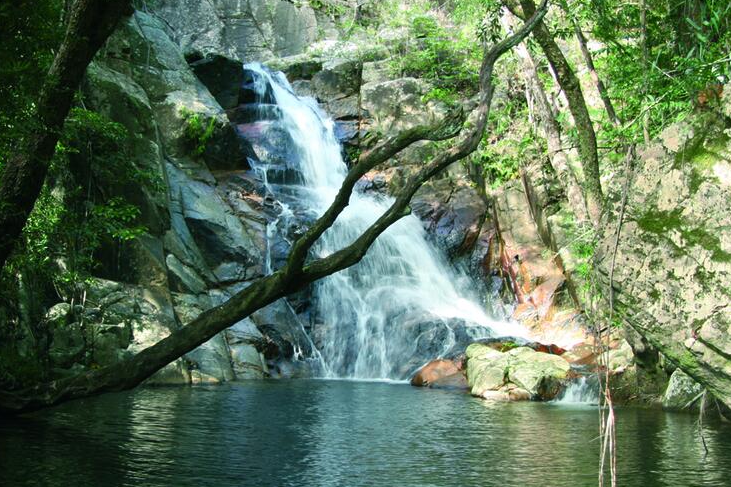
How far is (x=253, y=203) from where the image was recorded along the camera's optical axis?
78.0 feet

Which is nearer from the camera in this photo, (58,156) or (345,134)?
(58,156)

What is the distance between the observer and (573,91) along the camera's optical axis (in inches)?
423

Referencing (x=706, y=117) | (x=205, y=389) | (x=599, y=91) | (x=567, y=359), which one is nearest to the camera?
(x=706, y=117)

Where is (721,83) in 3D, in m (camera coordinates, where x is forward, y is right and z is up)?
(6.75, 2.94, 1.32)

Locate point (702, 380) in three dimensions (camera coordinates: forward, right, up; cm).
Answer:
(537, 222, -91)

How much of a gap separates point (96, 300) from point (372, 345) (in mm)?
7604

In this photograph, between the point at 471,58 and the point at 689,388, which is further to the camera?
the point at 471,58

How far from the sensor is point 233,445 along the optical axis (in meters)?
8.69

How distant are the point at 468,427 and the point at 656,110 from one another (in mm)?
4870

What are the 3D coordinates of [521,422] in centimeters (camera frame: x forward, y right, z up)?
(1156, 223, -257)

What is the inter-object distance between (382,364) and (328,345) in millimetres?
1594

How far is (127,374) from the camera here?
8.03 metres

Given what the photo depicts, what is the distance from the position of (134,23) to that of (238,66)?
4.21 m

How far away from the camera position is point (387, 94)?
28.7 m

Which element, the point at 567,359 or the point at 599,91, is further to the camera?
the point at 567,359

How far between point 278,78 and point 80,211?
15.3 metres

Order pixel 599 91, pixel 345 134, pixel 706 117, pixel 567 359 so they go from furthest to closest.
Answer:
pixel 345 134
pixel 567 359
pixel 599 91
pixel 706 117

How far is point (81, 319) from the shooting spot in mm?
14646

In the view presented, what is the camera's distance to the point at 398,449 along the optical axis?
8827 mm

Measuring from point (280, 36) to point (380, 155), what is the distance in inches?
1188

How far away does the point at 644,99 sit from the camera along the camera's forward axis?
7465 millimetres

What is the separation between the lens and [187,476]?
698 cm
